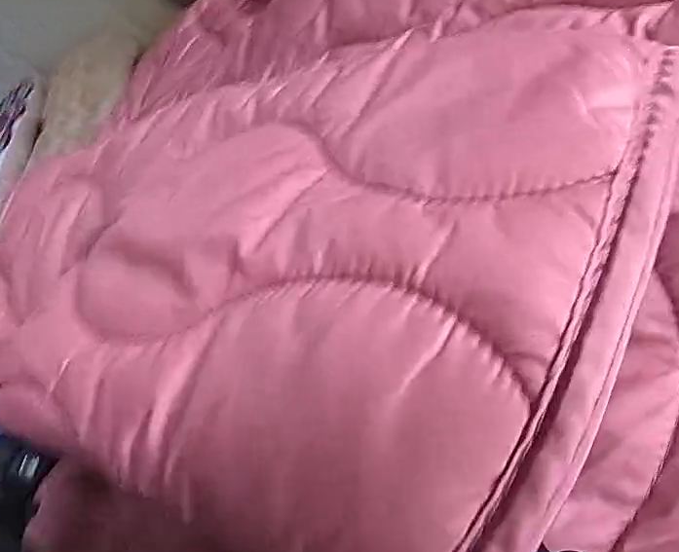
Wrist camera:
From where the picture was taken, the spot at (87, 36) is about 1130 millimetres away.
The spot at (558, 345) lies at roughly 88 millimetres from the camera.
Out of the spot at (70, 140) and the spot at (447, 273), closest to the camera is the spot at (447, 273).
Checking the spot at (500, 424) against the spot at (475, 213), the one with less depth is the spot at (500, 424).
The camera is separated from the spot at (591, 348) by 87 millimetres.
Between the spot at (87, 36) and the spot at (447, 273), the distance is 1275 millimetres.
The Euclidean distance from the spot at (591, 348) to the spot at (500, 424) measures 19 millimetres.
The distance from the spot at (70, 140) to the spot at (558, 345) is 1052 millimetres.
